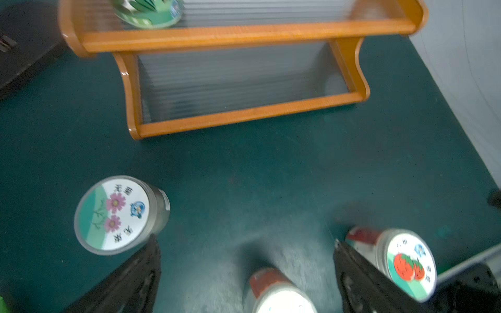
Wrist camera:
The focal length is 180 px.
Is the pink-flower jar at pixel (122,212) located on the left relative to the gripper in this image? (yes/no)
Yes.

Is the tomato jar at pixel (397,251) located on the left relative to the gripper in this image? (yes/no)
No.

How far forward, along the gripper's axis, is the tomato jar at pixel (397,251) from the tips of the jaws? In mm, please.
Approximately 100 mm.

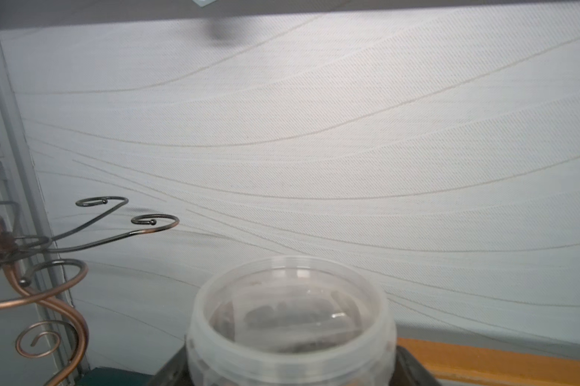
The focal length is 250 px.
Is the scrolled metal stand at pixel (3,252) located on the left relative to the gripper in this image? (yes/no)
Yes.

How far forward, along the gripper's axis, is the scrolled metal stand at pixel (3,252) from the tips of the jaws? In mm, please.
Approximately 102 mm.

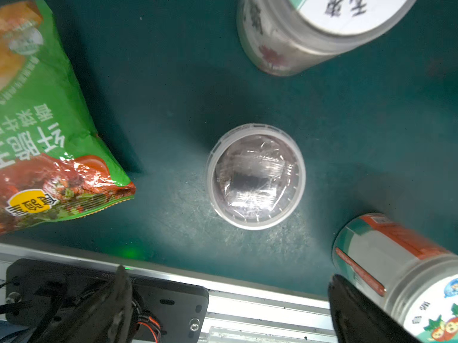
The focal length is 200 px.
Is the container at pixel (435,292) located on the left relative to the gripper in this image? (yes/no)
No.

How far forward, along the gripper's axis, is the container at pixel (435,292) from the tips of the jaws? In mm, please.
Approximately 29 mm.

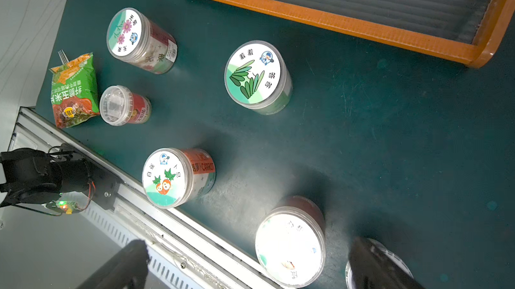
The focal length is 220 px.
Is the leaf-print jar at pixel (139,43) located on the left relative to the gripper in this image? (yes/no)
Yes.

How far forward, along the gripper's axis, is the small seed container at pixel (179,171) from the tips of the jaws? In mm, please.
Approximately 193 mm.

